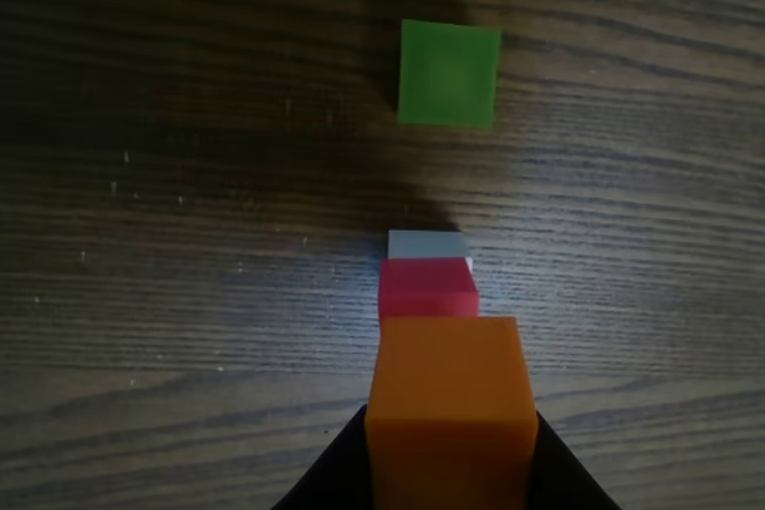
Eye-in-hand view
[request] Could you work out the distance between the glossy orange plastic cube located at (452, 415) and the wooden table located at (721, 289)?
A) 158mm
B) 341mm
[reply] A)
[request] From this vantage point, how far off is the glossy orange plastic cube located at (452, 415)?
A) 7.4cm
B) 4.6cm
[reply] A)
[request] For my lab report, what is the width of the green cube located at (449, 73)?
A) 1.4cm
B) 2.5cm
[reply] B)
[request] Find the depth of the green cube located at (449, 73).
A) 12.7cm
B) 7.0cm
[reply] A)
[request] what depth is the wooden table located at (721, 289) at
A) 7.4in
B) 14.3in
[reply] A)
